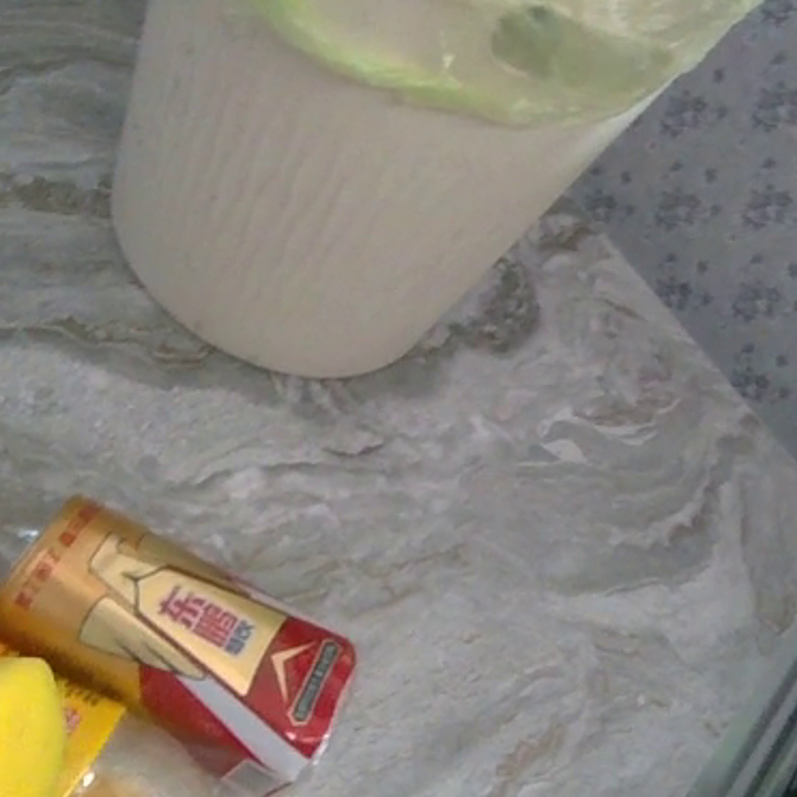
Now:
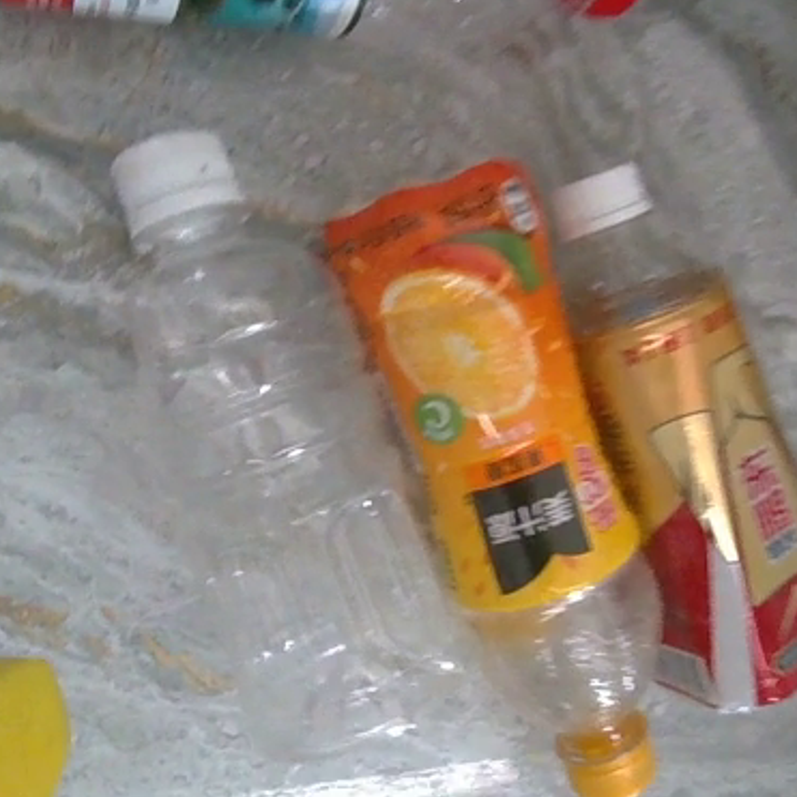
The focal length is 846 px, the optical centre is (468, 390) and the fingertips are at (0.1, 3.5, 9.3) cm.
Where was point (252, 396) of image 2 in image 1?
out of view
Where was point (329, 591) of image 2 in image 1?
out of view
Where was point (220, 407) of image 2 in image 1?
out of view
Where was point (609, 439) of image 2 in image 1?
[59, 663]
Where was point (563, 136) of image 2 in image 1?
out of view
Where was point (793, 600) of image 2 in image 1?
[278, 667]
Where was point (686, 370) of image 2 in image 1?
[69, 580]
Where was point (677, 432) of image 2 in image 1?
[95, 624]
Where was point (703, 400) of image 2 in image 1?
[96, 590]
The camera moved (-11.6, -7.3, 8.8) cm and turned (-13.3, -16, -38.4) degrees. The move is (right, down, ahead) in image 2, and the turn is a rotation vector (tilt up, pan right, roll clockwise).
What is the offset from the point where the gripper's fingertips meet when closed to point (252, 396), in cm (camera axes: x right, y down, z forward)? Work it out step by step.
In image 1: out of view, so can't triangulate
Estimated depth ≈ 23.0 cm
Right of the camera = (x - centre x) · depth / focal length = (252 - 468) · 23.0 / 846 = -5.9 cm
Down from the camera = (y - centre y) · depth / focal length = (396 - 390) · 23.0 / 846 = 0.2 cm
From the fingertips = (right, down, depth) - fingertips = (-5.9, 0.2, 23.0) - (0.1, 3.5, 9.3) = (-6.0, -3.3, 13.7) cm
Would closing now pinch that exact spot? no
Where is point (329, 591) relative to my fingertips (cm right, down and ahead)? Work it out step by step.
In image 1: out of view, so can't triangulate
Estimated depth ≈ 25.5 cm
Right of the camera = (x - centre x) · depth / focal length = (329 - 468) · 25.5 / 846 = -4.2 cm
Down from the camera = (y - centre y) · depth / focal length = (591 - 390) · 25.5 / 846 = 6.1 cm
From the fingertips = (right, down, depth) - fingertips = (-4.2, 6.1, 25.5) - (0.1, 3.5, 9.3) = (-4.3, 2.6, 16.2) cm
Would closing now pinch that exact spot? no
